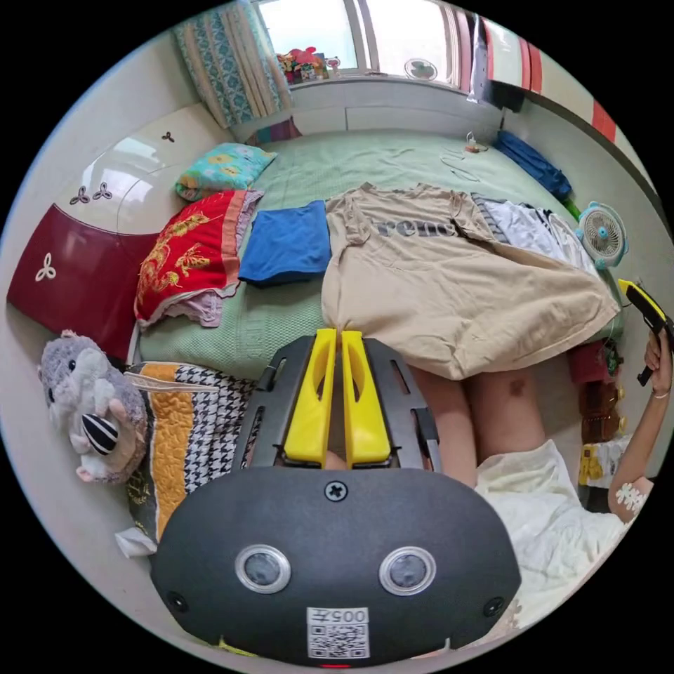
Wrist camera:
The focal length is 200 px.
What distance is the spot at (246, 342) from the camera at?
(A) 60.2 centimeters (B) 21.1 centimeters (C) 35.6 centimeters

(A)

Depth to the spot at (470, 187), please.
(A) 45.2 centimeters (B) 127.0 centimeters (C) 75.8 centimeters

(C)

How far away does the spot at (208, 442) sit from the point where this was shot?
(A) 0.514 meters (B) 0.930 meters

(A)

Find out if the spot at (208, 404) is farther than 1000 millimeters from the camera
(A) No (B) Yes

(A)

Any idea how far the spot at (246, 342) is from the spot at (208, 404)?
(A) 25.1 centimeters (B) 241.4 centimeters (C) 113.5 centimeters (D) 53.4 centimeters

(A)

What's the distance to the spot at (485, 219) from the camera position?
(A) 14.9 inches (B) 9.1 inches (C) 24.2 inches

(C)

